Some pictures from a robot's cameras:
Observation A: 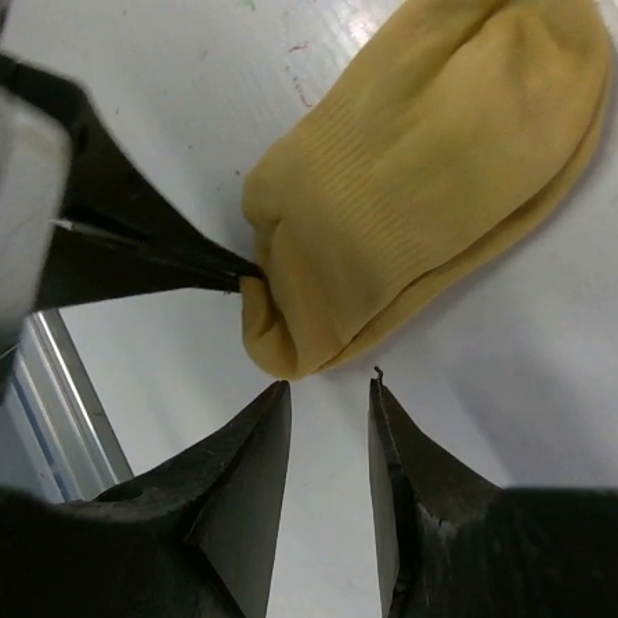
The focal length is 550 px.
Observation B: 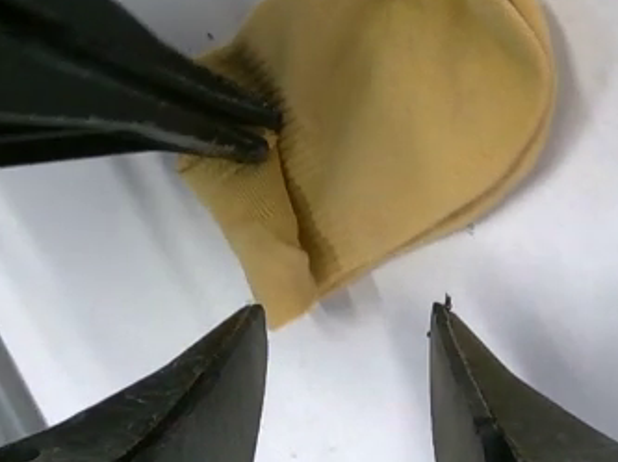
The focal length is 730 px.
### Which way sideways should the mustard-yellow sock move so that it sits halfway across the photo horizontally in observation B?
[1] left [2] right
1

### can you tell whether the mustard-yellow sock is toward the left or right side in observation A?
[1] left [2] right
2

